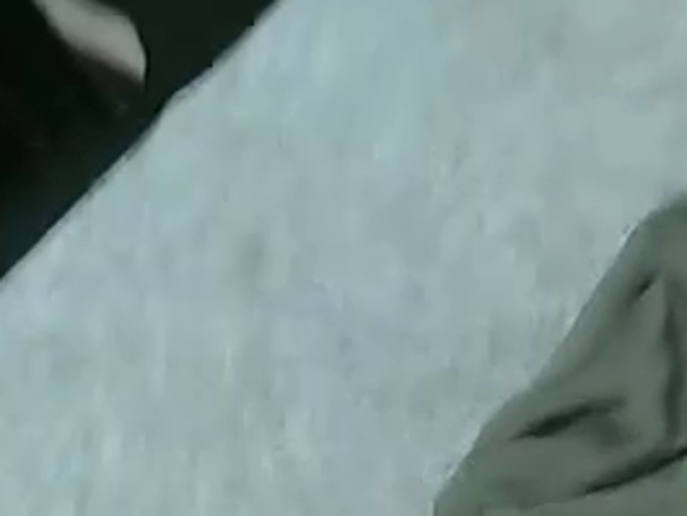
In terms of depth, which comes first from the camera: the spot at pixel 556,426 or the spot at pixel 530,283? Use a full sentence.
Measured from the camera, the closer of the spot at pixel 556,426 and the spot at pixel 530,283 is the spot at pixel 556,426.
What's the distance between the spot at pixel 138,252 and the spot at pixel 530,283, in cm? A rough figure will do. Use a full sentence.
The direct distance between the spot at pixel 138,252 and the spot at pixel 530,283 works out to 17 centimeters.
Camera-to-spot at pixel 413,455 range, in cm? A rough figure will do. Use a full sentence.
The spot at pixel 413,455 lies at roughly 40 centimeters from the camera.
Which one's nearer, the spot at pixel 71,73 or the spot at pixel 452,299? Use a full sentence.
Between the spot at pixel 71,73 and the spot at pixel 452,299, the lens is nearest to the spot at pixel 452,299.
